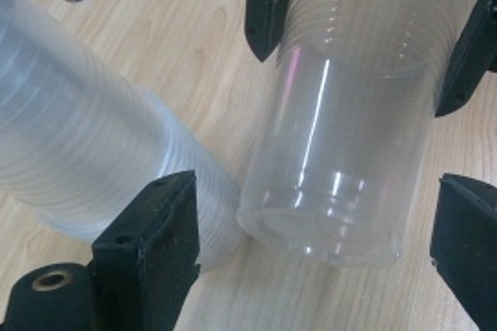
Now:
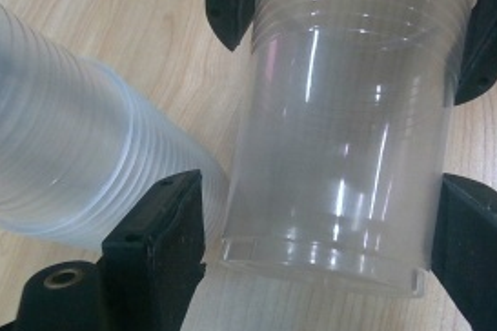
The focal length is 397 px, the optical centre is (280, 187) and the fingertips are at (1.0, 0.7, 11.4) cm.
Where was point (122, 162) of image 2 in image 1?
[161, 173]
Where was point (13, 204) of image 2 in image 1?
[62, 205]
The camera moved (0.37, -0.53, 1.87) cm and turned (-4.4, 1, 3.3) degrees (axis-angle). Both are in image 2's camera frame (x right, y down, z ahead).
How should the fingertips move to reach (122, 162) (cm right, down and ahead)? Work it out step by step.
In image 1: (161, 173)
Lens distortion: small
Corrected for the turn = (161, 173) rotated by (4.4, -1, -3.3) degrees = (151, 149)
Parallax in x = 151 - 122 = 29 px
Pixels from centre = 151 - 280 = -129 px
Depth = (focal length * move right - pixels from centre * move ahead) / parallax = (397 * 0.37 - (-129) * 1.87) / 29 = (146.89 - (-241.23)) / 29 = 388.12 / 29 = 13.4 cm
Right of the camera = (x - centre x) * depth / focal length = (122 - 280) * 13.4 / 397 = -5.3 cm
Down from the camera = (y - centre y) * depth / focal length = (162 - 187) * 13.4 / 397 = -0.8 cm
From the fingertips = (right, down, depth) - fingertips = (-5.3, -0.8, 13.4) - (1.0, 0.7, 11.4) = (-6.3, -1.5, 2.0) cm
Is that point where the fingertips would close? no
